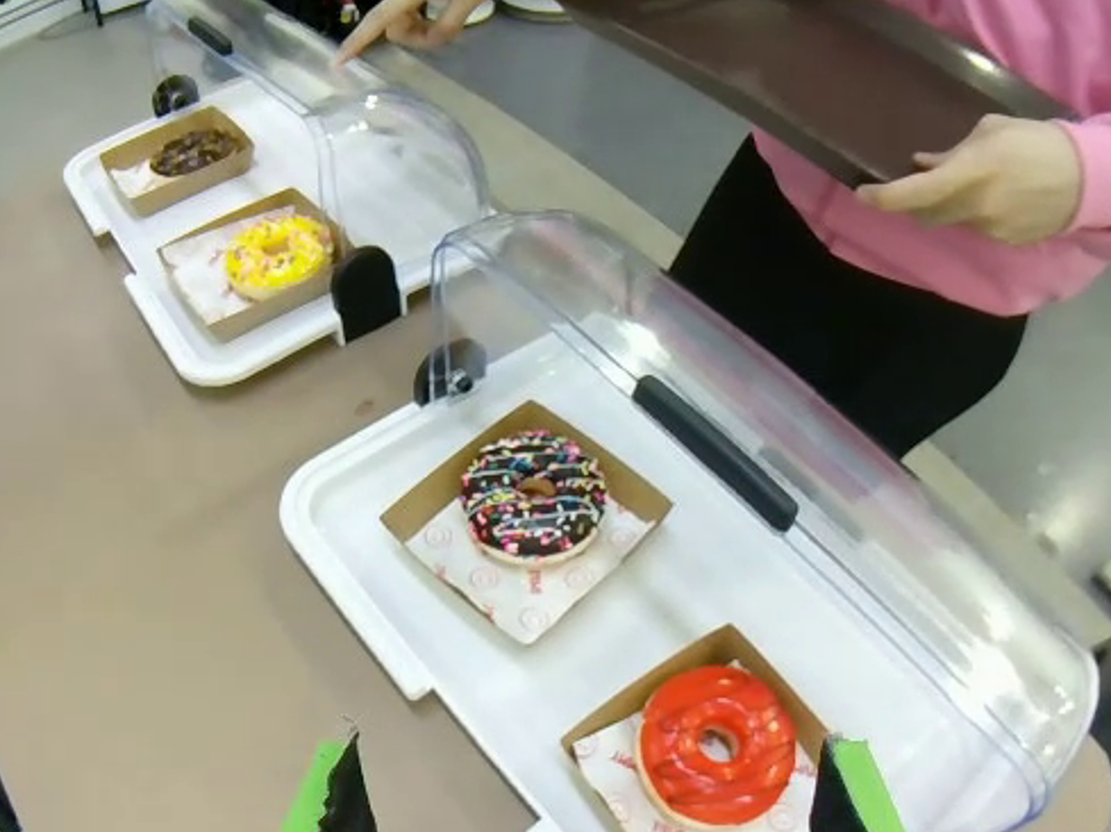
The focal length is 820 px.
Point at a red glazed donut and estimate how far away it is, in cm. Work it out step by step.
Location: (721, 705)
Edges: (717, 667), (717, 824)
Apparent span = 824 − 667 = 157 px
Physical span ≈ 8.9 cm
Distance = focal length × physical span / apparent span = 820 × 8.9 / 157 = 46.5 cm
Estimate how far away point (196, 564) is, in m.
0.51
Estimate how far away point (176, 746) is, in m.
0.45
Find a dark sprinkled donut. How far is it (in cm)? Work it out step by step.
Location: (535, 492)
Edges: (468, 516), (604, 478)
Apparent span = √((604 − 468)² + (516 − 478)²) = 141 px
Physical span ≈ 9.0 cm
Distance = focal length × physical span / apparent span = 820 × 9.0 / 141 = 52.3 cm
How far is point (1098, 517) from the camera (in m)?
1.80
